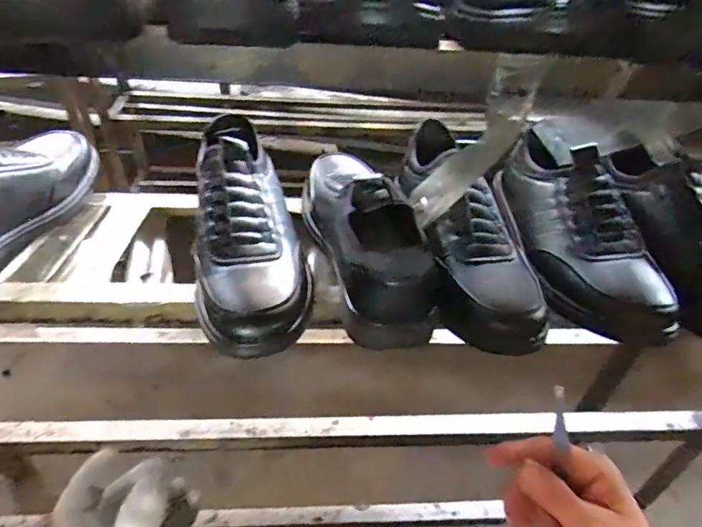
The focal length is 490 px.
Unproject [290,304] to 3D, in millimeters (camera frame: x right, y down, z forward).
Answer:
(-50, 35, 403)

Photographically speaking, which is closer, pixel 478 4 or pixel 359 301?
pixel 478 4

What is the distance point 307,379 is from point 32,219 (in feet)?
3.21

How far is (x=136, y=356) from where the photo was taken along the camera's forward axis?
4.441ft

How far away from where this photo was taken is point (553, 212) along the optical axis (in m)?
0.52

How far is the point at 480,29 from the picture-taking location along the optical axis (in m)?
0.35

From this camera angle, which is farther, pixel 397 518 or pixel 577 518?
pixel 397 518

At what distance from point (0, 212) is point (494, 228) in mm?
465

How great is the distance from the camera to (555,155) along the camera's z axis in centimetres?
54.2

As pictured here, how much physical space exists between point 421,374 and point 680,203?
2.752ft

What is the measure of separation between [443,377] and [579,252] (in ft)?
2.56

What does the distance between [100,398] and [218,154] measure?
115.8 cm

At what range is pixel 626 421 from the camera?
67.8cm

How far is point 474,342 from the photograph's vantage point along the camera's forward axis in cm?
41.7

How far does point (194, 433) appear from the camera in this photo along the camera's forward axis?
0.61 metres

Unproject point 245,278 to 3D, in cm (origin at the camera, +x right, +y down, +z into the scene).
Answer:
(-9.1, 1.4, 41.8)

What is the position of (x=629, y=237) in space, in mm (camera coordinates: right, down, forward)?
(271, -24, 480)

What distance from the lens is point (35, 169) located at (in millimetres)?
495

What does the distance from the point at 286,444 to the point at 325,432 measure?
5.5 cm

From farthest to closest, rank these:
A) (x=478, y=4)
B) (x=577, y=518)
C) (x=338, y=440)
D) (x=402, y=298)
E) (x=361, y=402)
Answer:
(x=361, y=402) > (x=338, y=440) > (x=402, y=298) > (x=478, y=4) > (x=577, y=518)

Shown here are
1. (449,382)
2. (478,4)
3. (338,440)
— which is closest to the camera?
(478,4)

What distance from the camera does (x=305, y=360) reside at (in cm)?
137.3

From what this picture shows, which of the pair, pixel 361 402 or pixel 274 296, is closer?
pixel 274 296
